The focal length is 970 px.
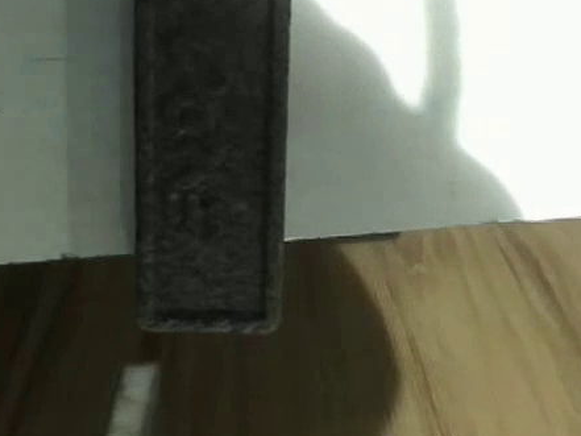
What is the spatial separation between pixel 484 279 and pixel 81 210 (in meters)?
0.399

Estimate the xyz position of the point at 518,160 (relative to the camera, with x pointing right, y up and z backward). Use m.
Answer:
(0.078, 0.019, -0.338)

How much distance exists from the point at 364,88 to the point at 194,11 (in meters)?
0.065

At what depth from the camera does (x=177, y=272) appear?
325 millimetres

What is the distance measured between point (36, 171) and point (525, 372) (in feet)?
1.110

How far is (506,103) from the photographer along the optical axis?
1.110 feet

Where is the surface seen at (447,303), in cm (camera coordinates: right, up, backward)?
(10.5, -5.8, -65.2)

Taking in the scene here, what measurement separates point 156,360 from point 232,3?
1.110 feet

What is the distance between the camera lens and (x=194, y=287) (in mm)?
325

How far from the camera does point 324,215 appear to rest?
338 mm

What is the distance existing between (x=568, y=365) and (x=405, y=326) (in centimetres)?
10.6

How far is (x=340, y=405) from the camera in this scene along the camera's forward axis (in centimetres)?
54.9

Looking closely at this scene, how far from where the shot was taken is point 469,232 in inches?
29.58

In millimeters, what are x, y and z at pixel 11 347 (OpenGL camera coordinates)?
(-185, -86, -629)

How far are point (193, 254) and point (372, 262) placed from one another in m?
0.400

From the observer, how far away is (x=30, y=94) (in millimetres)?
344

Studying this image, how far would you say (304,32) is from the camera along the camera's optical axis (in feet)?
1.106

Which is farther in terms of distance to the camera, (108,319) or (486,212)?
(108,319)

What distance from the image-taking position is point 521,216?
33.7 cm

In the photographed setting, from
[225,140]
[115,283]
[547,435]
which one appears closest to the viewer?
[225,140]

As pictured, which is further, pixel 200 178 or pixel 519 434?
pixel 519 434

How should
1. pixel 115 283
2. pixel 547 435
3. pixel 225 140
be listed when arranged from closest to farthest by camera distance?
pixel 225 140, pixel 547 435, pixel 115 283
